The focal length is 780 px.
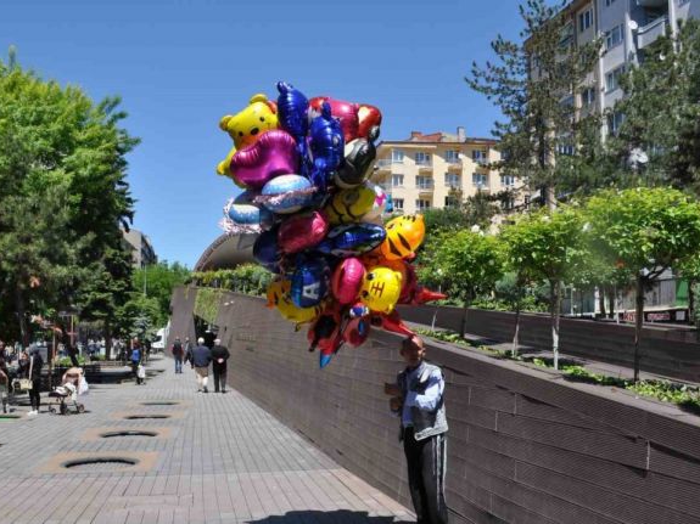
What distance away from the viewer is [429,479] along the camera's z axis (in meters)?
5.91

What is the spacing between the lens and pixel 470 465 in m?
6.79

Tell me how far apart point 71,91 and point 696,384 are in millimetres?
26702

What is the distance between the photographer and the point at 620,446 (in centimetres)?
474

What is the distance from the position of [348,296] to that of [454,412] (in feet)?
6.95

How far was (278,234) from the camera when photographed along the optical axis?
19.6 ft

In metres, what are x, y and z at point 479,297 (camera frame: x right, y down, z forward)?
(5.40, 1.48, 32.72)

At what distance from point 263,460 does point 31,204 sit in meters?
14.1

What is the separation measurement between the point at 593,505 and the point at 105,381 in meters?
32.3

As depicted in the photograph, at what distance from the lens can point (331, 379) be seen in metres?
12.6

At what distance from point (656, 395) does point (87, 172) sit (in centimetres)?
2585

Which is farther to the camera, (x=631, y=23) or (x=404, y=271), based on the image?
(x=631, y=23)

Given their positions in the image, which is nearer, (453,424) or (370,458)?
(453,424)

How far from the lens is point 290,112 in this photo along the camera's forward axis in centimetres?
589

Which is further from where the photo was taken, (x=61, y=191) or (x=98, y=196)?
(x=98, y=196)

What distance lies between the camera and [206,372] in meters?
25.6

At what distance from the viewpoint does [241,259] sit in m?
57.3

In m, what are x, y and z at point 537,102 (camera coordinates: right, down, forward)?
(7.49, -6.38, 31.29)

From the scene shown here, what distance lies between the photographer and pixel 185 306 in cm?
5992

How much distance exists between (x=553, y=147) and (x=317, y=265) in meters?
27.4

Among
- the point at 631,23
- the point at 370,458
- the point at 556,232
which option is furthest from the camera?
the point at 631,23

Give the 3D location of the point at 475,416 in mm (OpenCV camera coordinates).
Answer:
(1091, 1345, 6806)

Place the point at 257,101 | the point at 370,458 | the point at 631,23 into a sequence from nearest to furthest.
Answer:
the point at 257,101 < the point at 370,458 < the point at 631,23
